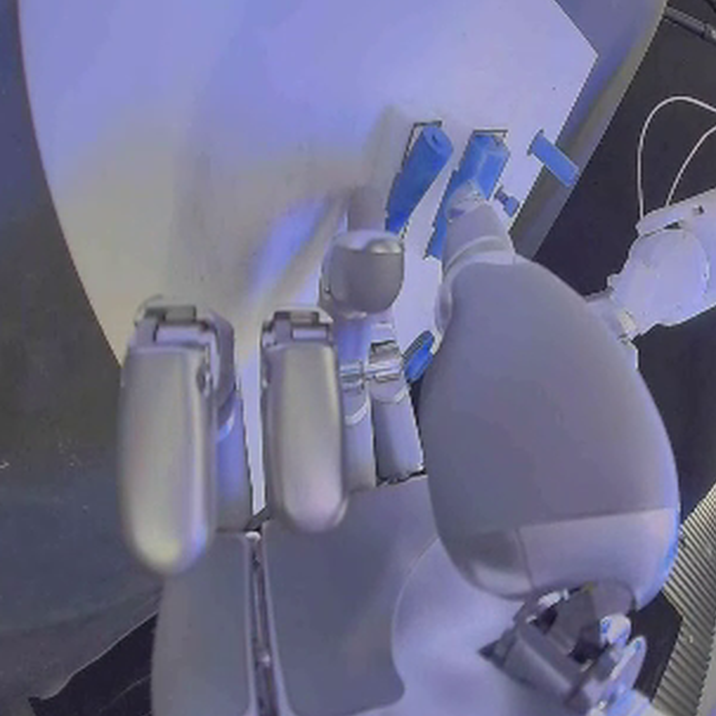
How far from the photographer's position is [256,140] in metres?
0.084

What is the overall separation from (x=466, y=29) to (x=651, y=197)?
0.654 meters

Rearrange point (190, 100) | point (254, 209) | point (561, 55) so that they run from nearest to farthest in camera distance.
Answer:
point (190, 100) → point (254, 209) → point (561, 55)

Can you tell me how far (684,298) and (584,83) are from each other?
0.223 m

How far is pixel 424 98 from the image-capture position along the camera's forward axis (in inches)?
4.46

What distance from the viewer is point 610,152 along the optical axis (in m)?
0.460

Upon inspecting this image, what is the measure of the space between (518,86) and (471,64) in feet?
0.211

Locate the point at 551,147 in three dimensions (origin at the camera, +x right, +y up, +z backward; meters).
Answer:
(0.149, 0.131, -0.194)

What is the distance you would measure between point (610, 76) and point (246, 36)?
0.480m

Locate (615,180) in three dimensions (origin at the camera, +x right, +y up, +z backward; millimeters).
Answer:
(531, 286, -472)

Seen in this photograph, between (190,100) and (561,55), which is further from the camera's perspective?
(561,55)

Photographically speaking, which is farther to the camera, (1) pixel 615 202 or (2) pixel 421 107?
(1) pixel 615 202

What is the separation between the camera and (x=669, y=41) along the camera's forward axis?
28.4 cm

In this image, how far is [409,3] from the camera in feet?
0.256

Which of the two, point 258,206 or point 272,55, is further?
point 258,206

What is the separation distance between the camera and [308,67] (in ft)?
0.252

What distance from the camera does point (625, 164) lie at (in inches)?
17.58

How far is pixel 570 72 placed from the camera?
181 millimetres

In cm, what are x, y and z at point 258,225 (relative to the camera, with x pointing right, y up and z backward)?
(-3.6, 3.5, -10.6)

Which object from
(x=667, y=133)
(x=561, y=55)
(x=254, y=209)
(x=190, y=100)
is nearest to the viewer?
(x=190, y=100)

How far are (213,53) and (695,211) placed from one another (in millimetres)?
441

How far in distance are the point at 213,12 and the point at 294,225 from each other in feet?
0.226

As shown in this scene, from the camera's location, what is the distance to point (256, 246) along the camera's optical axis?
0.112 meters
